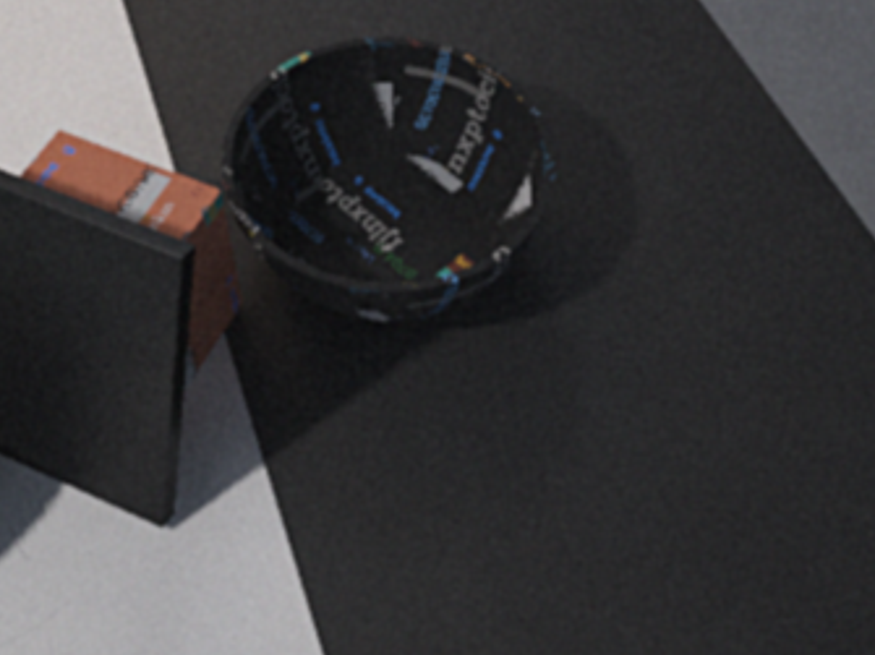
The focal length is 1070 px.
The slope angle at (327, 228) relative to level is 0 degrees.
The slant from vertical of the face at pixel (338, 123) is 27 degrees.
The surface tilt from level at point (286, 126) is 70 degrees.
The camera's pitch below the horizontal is 58 degrees.
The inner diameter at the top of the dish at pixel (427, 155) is 12 cm.
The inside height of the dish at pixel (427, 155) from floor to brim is 5 cm.
